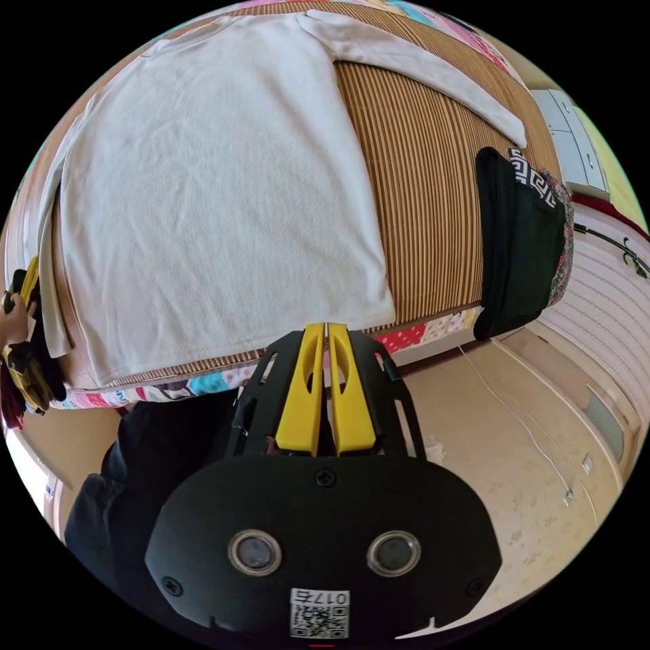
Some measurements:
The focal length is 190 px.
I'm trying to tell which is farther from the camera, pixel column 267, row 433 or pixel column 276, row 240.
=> pixel column 276, row 240
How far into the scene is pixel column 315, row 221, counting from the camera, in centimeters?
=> ~15.9 centimetres
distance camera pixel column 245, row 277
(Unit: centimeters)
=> ~16.9 centimetres
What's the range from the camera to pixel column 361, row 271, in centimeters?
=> ~18.5 centimetres
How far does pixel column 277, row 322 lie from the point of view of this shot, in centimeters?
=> ~19.3 centimetres
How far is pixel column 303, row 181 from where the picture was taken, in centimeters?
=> ~14.1 centimetres
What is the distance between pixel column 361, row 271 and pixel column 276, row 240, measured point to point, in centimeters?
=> ~8.8 centimetres
